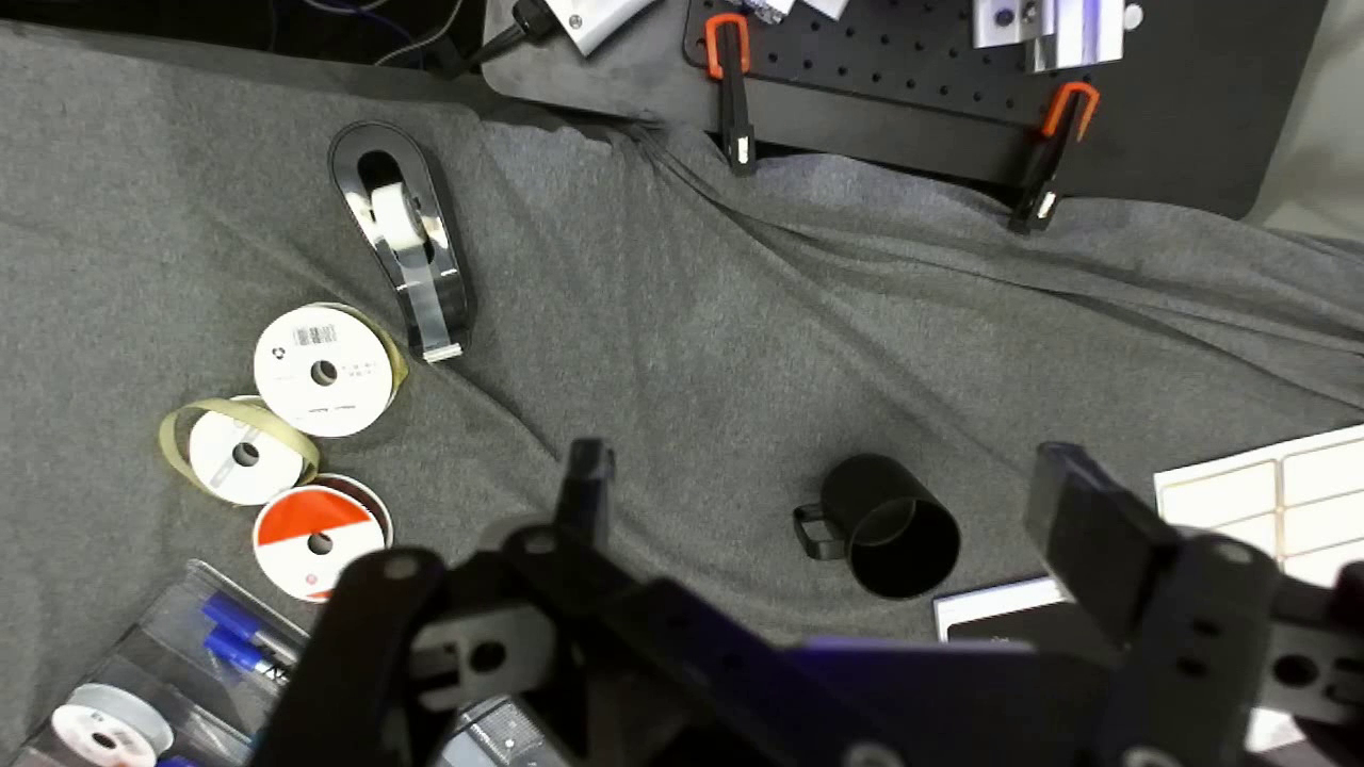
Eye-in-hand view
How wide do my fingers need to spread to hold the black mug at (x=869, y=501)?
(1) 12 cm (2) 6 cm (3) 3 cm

(1)

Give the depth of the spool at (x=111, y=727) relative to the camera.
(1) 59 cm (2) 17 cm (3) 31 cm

(1)

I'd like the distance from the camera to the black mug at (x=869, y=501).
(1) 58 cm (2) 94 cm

(1)

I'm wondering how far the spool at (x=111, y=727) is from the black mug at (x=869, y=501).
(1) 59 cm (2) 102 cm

(1)

